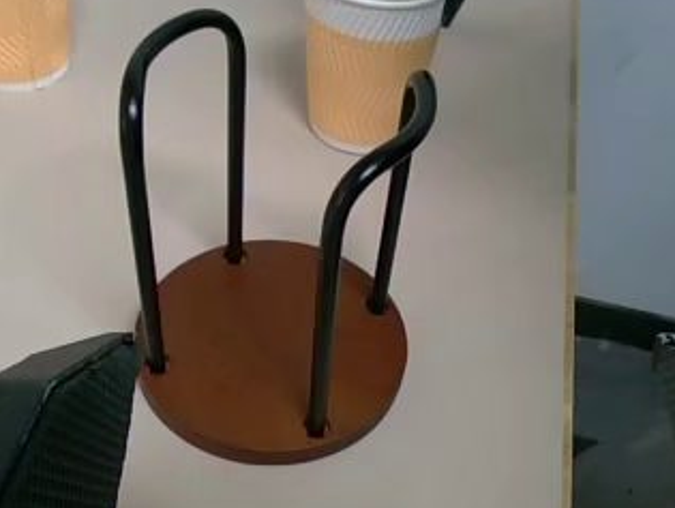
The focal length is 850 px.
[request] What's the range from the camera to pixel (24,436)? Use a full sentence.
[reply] From where the picture was taken, pixel (24,436) is about 6.9 cm away.
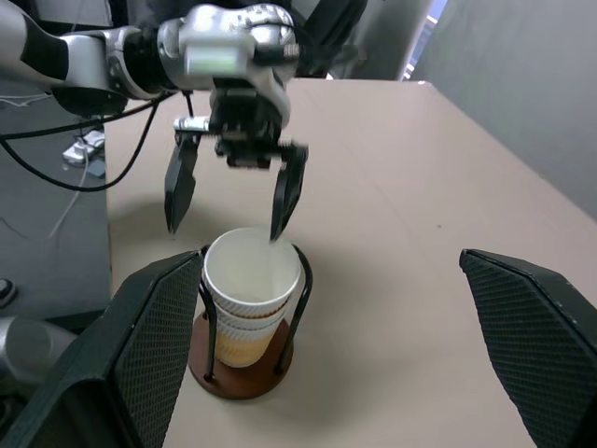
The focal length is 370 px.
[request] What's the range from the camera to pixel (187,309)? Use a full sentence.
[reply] From where the picture was taken, pixel (187,309) is about 9.1 cm away.
